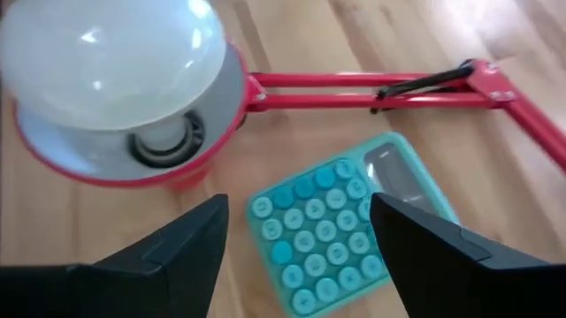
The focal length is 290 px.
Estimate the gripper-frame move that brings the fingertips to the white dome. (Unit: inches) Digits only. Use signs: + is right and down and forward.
(-3.3, -2.0, +1.3)
